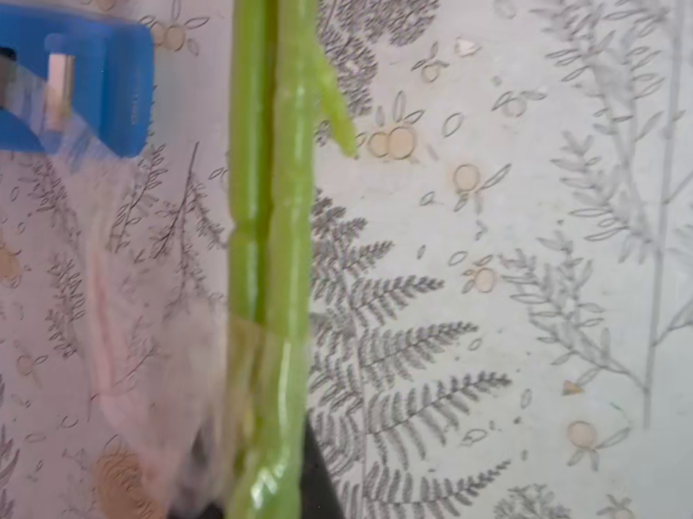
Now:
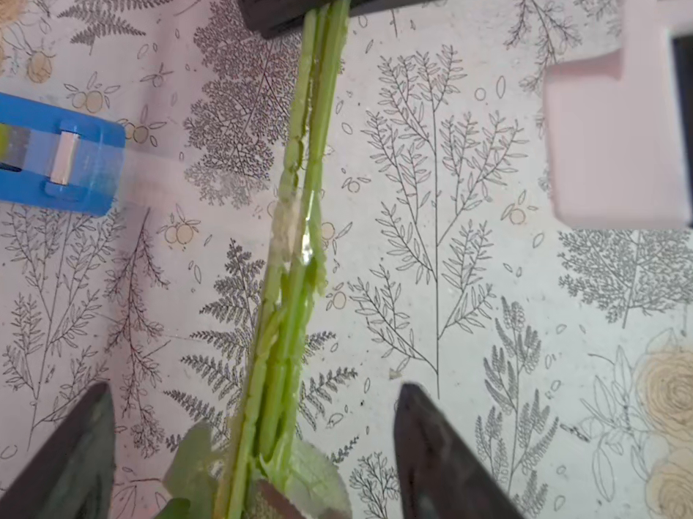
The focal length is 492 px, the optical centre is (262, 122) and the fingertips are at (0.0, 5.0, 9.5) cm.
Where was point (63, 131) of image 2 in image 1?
[50, 52]
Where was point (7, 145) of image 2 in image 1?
out of view
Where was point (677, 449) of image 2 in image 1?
out of view
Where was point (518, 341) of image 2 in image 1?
out of view
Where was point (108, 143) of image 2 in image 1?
[124, 59]
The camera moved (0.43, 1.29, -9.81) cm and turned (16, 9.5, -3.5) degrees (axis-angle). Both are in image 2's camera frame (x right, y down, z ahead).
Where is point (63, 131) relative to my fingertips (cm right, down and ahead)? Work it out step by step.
Same point in image 1: (50, 52)
Lens distortion: small
Corrected for the turn = (50, 52) rotated by (-16, -9.5, 3.5) degrees = (-53, 174)
Shift in x = -53 - 63 = -116 px
Pixels from centre = -53 - 262 = -315 px
Depth = (focal length × move right - pixels from centre × move ahead) / shift = (492 × 0.43 - (-315) × (-9.81)) / (-116) = (211.56 - 3090.15) / (-116) = -2878.59 / (-116) = 24.8 cm
Right of the camera = (x - centre x) × depth / focal length = (63 - 262) × 24.8 / 492 = -10.0 cm
Down from the camera = (y - centre y) × depth / focal length = (131 - 122) × 24.8 / 492 = 0.5 cm
From the fingertips = (right, down, depth) - fingertips = (-10.0, 0.5, 24.8) - (0.0, 5.0, 9.5) = (-10.0, -4.5, 15.3) cm
Between the fingers? no
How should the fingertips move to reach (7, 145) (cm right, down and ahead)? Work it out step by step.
Same point in image 1: out of view, so can't triangulate
Depth ≈ 25.4 cm
Right of the camera = (x - centre x) × depth / focal length = (7 - 262) × 25.4 / 492 = -13.2 cm
Down from the camera = (y - centre y) × depth / focal length = (145 - 122) × 25.4 / 492 = 1.2 cm
From the fingertips = (right, down, depth) - fingertips = (-13.2, 1.2, 25.4) - (0.0, 5.0, 9.5) = (-13.2, -3.8, 15.9) cm
Between the fingers? no
